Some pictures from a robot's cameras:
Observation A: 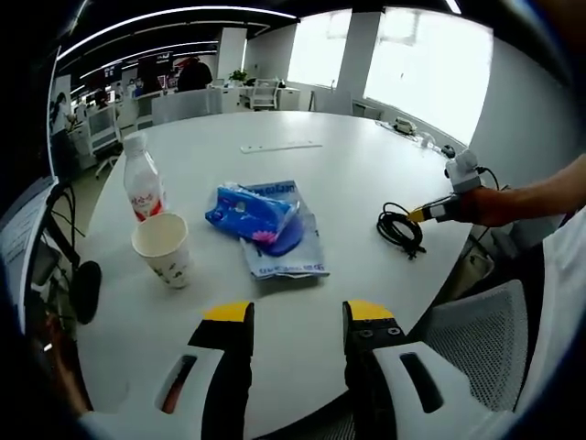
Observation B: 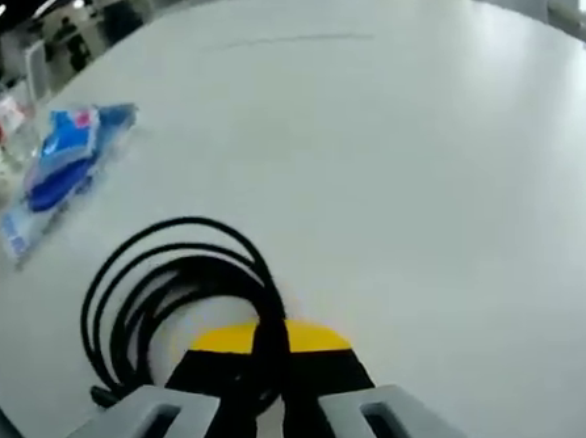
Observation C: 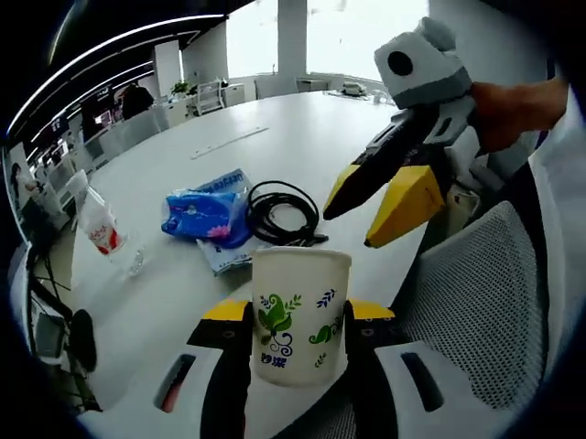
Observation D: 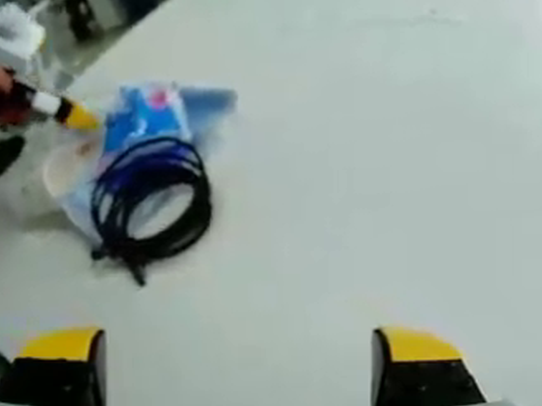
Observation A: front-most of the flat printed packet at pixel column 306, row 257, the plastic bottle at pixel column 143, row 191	the plastic bottle
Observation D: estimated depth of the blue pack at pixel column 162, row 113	37.9 cm
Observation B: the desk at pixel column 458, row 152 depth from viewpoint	19.3 cm
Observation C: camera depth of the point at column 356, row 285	21.5 cm
